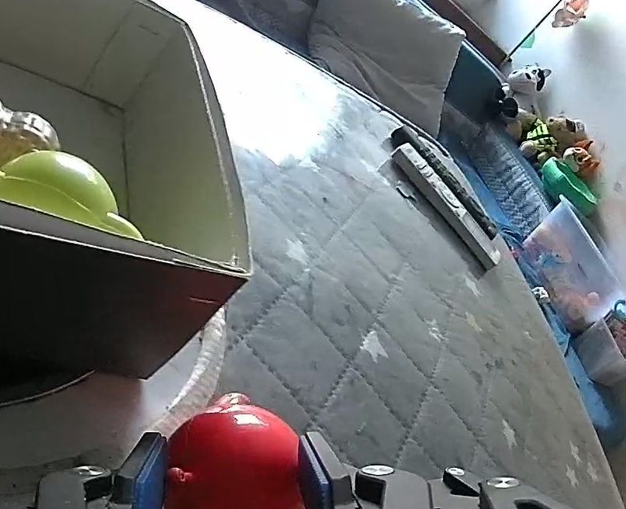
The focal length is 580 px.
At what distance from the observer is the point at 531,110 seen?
2.416m

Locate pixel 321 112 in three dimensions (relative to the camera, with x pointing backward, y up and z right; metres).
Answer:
(-0.545, 0.137, 0.010)

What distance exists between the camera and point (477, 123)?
238.7 cm

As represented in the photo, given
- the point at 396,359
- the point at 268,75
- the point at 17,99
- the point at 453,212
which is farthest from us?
the point at 453,212

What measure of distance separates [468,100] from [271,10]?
37.20 inches

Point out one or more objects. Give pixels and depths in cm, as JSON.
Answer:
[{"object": "red toy", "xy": [236, 482], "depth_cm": 15.0}, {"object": "green toy", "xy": [57, 187], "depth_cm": 16.1}]

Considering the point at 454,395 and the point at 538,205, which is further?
the point at 538,205

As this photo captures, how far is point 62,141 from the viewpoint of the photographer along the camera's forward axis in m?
0.272

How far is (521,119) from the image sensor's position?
2.358 meters

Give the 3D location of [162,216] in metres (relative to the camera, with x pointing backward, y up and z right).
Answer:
(-0.247, 0.017, -0.065)

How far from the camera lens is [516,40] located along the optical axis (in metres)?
2.626

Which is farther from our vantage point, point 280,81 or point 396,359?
point 280,81

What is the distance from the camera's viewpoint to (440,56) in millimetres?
2002

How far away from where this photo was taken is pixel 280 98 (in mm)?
501

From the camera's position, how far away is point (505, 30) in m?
2.689

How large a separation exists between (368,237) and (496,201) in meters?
1.896

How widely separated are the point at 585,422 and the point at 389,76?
1.619m

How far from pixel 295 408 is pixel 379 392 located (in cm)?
7.3
